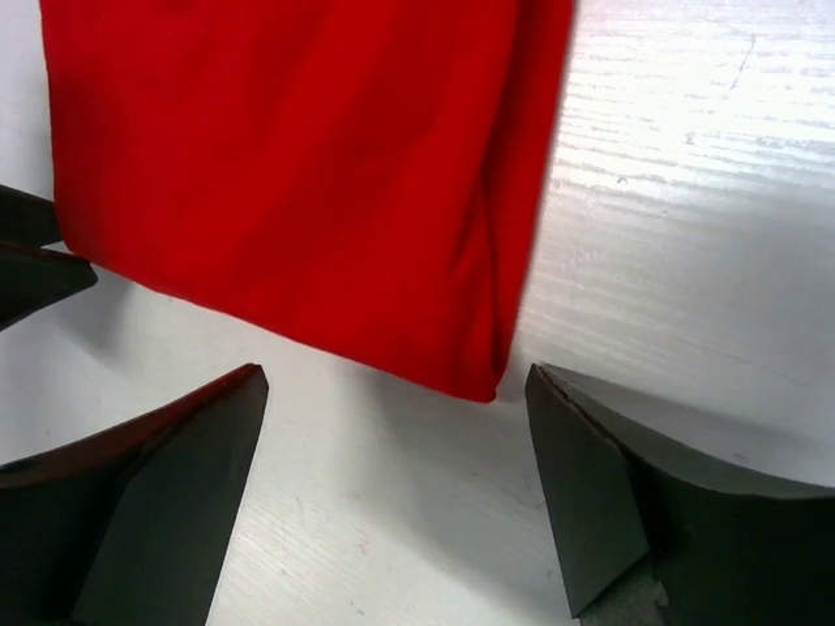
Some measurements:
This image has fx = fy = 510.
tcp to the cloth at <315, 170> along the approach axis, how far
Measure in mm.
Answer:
Approximately 64 millimetres.
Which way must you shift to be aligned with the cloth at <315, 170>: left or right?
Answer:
Left.
